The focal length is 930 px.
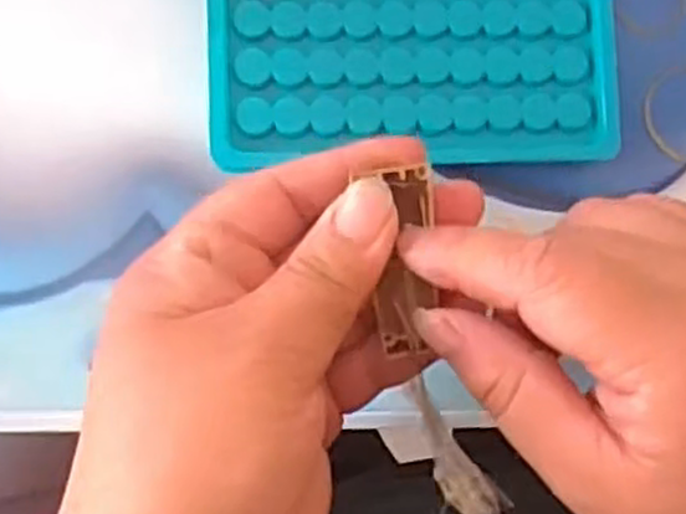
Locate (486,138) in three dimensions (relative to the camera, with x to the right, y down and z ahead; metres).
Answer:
(0.047, -0.039, 0.300)

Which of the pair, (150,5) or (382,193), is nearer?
(382,193)

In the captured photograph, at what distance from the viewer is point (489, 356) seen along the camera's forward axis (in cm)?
22.7

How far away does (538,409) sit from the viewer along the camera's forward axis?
0.738 feet

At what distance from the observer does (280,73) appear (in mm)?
295

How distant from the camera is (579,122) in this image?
30.1 cm

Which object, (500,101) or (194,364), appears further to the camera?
(500,101)

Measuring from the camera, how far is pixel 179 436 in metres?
0.204

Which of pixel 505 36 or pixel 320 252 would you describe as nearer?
pixel 320 252

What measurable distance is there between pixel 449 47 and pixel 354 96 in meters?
0.035

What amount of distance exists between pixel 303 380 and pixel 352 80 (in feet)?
0.386

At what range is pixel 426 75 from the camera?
29.9 centimetres

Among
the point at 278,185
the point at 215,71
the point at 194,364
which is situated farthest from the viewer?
the point at 215,71

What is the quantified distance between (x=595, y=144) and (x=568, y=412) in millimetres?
111

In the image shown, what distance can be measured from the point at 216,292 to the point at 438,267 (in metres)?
0.054

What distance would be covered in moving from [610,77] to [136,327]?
175 mm

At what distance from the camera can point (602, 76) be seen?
30.1 cm

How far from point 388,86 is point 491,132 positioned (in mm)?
37

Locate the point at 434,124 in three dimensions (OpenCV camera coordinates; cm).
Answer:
(3.0, -4.3, 29.7)

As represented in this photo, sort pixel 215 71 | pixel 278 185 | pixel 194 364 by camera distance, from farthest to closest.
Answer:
pixel 215 71, pixel 278 185, pixel 194 364

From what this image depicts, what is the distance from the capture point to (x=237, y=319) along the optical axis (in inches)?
8.54

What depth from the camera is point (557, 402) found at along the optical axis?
0.224 meters

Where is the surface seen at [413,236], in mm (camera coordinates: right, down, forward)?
(18, -5, 238)
